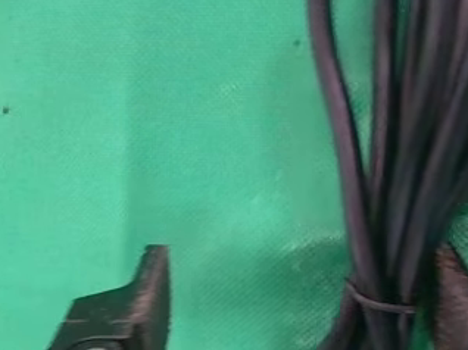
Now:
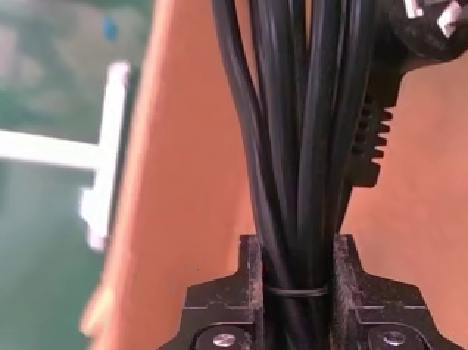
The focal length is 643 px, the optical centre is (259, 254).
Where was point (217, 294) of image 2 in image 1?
on the gripper
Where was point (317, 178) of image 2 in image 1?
moved
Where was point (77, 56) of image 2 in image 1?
out of view
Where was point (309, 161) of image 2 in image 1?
moved
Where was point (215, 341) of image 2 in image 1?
on the gripper
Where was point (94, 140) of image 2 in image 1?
out of view
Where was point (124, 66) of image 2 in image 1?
out of view
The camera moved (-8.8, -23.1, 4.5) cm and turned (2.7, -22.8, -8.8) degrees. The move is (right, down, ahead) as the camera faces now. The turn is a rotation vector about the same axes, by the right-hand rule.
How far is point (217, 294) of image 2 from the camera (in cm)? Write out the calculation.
Same point in image 1: it moves with the camera, so can't triangulate
Depth ≈ 14.0 cm
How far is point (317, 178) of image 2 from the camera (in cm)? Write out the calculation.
Same point in image 1: it moved, so can't triangulate
Depth ≈ 14.3 cm
